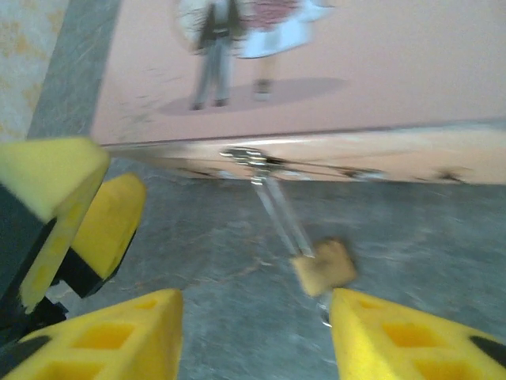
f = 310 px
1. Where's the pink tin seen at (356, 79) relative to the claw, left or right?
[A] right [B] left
A
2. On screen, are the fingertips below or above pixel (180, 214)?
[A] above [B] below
B
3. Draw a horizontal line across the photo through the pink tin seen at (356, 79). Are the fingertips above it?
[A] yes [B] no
B
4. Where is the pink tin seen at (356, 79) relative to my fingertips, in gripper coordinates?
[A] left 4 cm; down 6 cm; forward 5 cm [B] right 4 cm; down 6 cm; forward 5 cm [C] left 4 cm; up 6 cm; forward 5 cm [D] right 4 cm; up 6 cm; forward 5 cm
D
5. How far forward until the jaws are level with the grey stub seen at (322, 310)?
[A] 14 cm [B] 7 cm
B
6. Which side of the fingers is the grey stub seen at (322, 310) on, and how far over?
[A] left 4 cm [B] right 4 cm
B
